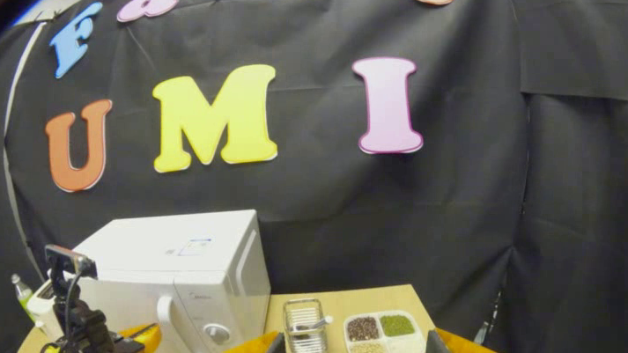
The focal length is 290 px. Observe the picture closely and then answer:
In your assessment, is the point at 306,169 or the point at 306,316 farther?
the point at 306,169

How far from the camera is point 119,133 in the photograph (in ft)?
2.165

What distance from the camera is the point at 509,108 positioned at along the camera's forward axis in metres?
0.700

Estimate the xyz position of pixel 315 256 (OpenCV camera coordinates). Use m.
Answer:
(0.003, 0.271, 0.813)

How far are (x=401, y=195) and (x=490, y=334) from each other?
81.2 centimetres

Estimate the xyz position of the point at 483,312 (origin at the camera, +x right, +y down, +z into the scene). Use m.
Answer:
(0.678, 0.595, 0.857)

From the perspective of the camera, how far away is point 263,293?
604mm

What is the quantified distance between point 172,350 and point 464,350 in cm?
54.0

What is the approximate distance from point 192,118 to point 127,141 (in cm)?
20.7

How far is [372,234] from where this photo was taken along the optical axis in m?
0.804

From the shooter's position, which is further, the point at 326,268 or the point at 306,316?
the point at 326,268

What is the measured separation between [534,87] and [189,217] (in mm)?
1058

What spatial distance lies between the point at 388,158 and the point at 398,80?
263 mm

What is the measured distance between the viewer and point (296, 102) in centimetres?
75.7

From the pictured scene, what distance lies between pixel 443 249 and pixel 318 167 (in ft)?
1.629

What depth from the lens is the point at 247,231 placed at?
0.563 m

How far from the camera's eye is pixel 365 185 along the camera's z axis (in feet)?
2.564

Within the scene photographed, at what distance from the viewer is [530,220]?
0.676 metres

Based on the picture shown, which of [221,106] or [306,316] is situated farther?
[221,106]

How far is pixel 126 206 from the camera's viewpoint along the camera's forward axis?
706mm

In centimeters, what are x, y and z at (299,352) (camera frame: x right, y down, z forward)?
(-3.9, 37.9, 44.4)
